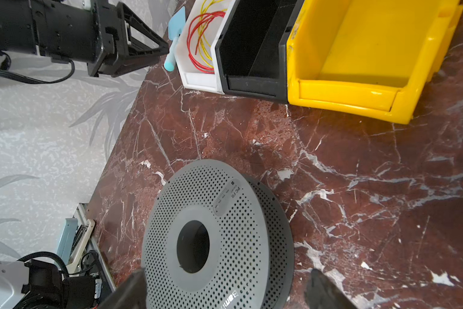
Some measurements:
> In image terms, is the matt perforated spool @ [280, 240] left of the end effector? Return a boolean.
False
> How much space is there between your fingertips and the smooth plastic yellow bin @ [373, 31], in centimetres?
Distance is 30.5 centimetres.
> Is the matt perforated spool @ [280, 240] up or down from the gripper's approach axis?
In the tool frame, the vertical direction toward the matt perforated spool @ [280, 240] is down.
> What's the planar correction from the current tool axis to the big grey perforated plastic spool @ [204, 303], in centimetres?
The gripper should go 1.8 centimetres to the left and 12.9 centimetres down.
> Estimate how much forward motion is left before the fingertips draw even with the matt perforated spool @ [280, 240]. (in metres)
0.110 metres ahead.
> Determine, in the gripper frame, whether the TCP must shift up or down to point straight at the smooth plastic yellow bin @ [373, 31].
In the gripper's frame, pointing straight at the smooth plastic yellow bin @ [373, 31] requires the gripper to move up.
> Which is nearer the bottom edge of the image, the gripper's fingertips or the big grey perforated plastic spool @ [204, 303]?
The big grey perforated plastic spool @ [204, 303] is closer to the bottom edge than the gripper's fingertips.
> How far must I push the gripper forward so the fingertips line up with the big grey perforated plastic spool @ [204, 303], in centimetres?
Something like 6.4 centimetres.
